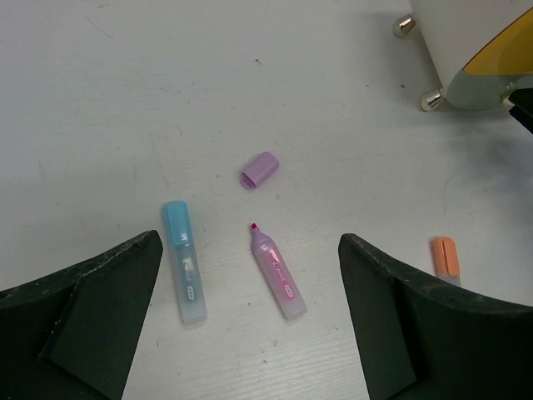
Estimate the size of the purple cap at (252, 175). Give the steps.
Real size ≈ 4.6 cm
Edge pixels: (242, 186), (273, 157)
Size in pixels = √((273 - 242)² + (186 - 157)²) = 42 px
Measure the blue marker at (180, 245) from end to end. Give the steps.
Real size ≈ 11.7 cm
Edge pixels: (172, 201), (195, 322)
Size in pixels = √((195 - 172)² + (322 - 201)²) = 123 px
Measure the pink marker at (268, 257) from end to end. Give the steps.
Real size ≈ 10.2 cm
Edge pixels: (252, 225), (297, 316)
Size in pixels = √((297 - 252)² + (316 - 225)²) = 102 px
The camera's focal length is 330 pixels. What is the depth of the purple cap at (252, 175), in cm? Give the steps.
Distance = focal length · real size / size in pixels = 330 · 4.6 / 42 = 36.1 cm
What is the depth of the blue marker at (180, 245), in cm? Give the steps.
Distance = focal length · real size / size in pixels = 330 · 11.7 / 123 = 31.4 cm
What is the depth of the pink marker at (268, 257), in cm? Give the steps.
Distance = focal length · real size / size in pixels = 330 · 10.2 / 102 = 33.0 cm
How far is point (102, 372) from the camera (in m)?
0.098
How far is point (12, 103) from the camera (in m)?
0.331
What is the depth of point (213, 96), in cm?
38.3
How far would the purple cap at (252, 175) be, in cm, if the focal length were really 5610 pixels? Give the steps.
Distance = focal length · real size / size in pixels = 5610 · 4.6 / 42 = 614.4 cm
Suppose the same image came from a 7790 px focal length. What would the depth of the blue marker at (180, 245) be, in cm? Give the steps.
Distance = focal length · real size / size in pixels = 7790 · 11.7 / 123 = 741.0 cm
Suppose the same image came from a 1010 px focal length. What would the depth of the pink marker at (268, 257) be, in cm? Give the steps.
Distance = focal length · real size / size in pixels = 1010 · 10.2 / 102 = 101.0 cm
